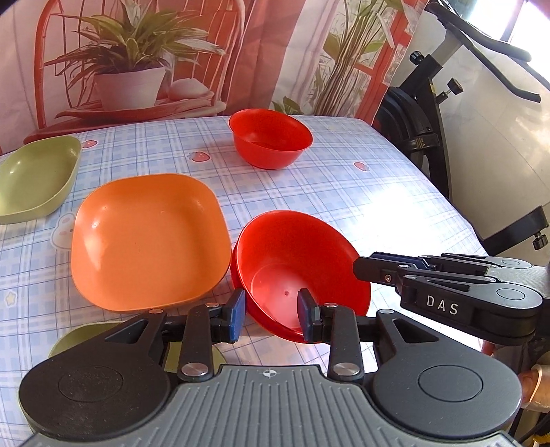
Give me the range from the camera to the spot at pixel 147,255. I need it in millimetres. The depth is 231 millimetres.
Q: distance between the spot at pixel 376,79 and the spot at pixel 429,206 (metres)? About 0.455 metres.
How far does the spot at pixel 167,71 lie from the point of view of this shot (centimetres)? 41.0 centimetres, roughly.
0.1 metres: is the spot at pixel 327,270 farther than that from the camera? Yep.
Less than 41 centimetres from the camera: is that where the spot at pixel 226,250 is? Yep.
